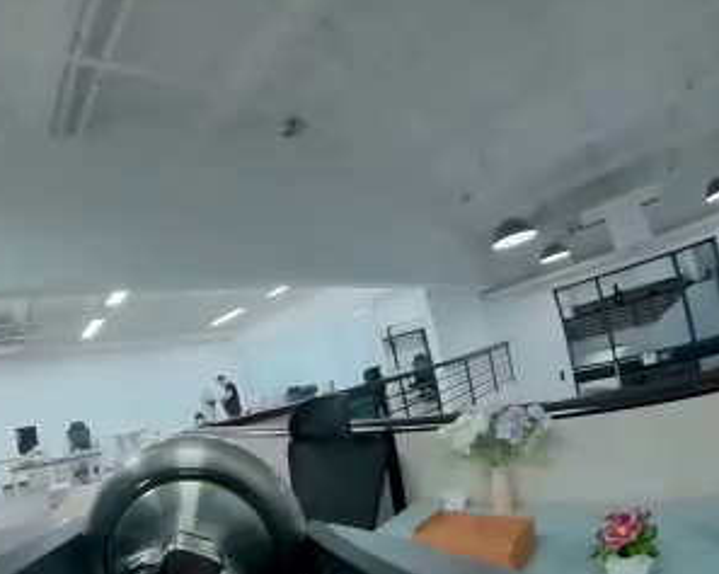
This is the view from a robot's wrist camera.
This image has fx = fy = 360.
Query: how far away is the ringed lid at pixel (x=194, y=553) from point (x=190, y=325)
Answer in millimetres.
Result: 6005 millimetres
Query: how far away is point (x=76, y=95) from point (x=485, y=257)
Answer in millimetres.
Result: 6882 millimetres
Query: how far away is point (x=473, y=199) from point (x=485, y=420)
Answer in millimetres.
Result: 5218 millimetres
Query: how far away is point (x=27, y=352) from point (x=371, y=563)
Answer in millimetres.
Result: 6582 millimetres
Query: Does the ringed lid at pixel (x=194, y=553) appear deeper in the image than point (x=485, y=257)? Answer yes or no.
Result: no
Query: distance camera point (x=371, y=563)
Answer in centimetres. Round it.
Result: 7 centimetres
